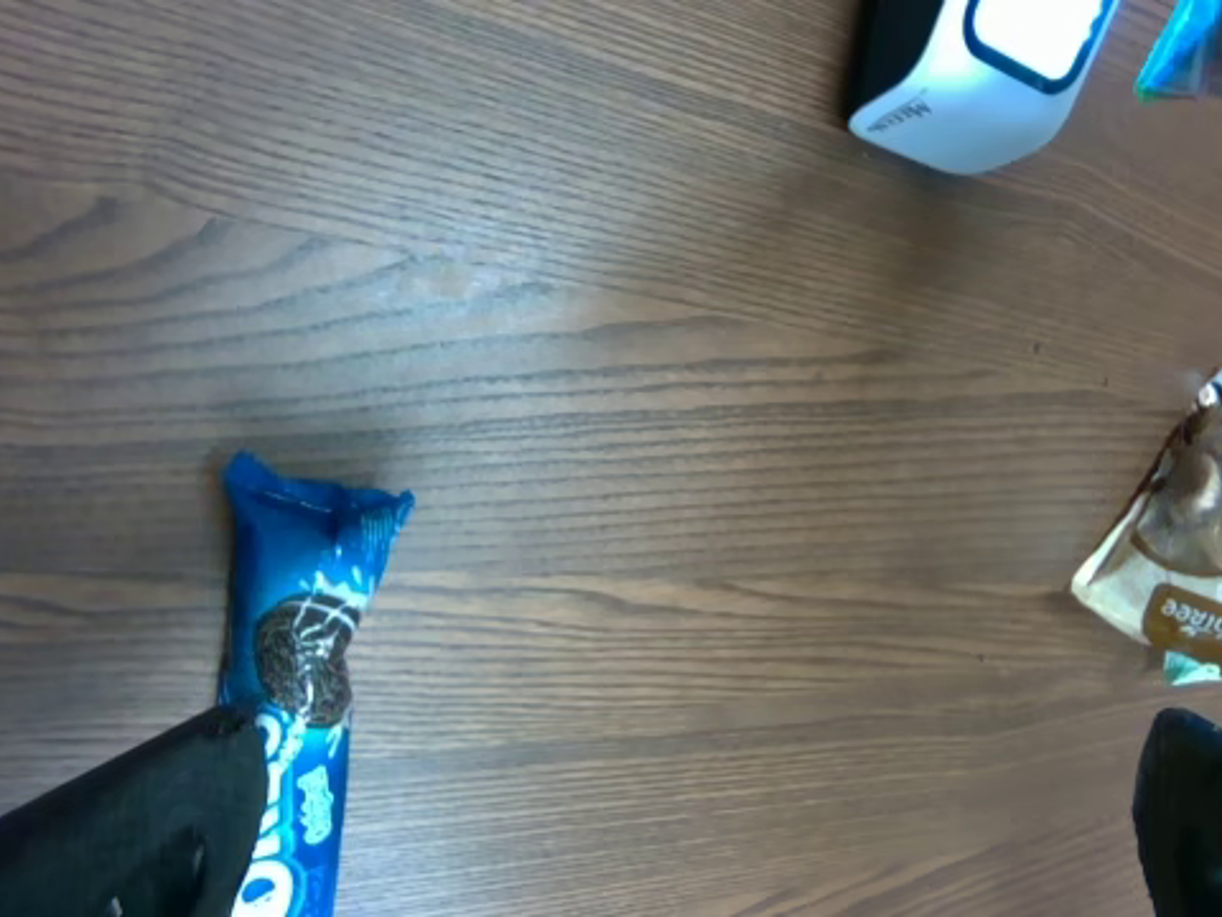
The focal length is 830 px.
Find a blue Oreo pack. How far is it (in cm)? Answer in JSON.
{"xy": [319, 526], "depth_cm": 27.3}
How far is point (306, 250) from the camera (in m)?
0.289
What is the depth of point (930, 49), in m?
0.332
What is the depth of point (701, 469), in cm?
37.5
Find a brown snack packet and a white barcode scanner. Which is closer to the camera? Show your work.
Brown snack packet: at (1202, 574), depth: about 48.5 cm
White barcode scanner: at (971, 64), depth: about 33.9 cm
Comparison: 33.9 < 48.5
Answer: white barcode scanner
